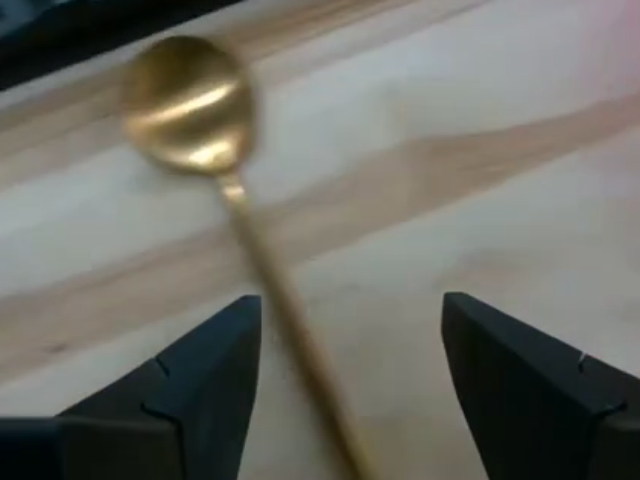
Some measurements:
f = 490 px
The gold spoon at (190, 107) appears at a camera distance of 0.14 m.
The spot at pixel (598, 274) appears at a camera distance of 0.13 m.
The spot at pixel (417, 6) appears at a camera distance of 0.16 m.
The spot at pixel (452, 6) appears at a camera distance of 0.16 m.
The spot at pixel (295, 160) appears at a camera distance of 0.15 m.
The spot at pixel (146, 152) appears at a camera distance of 0.14 m.
